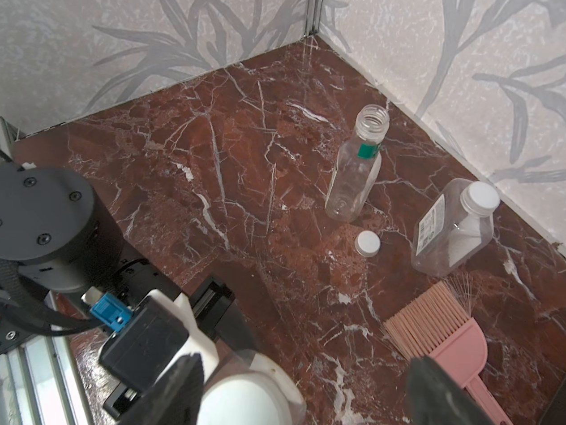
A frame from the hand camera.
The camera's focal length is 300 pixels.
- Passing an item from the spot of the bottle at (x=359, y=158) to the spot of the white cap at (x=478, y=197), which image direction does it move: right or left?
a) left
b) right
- b)
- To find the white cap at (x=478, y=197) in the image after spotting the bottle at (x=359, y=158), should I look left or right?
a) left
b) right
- b)
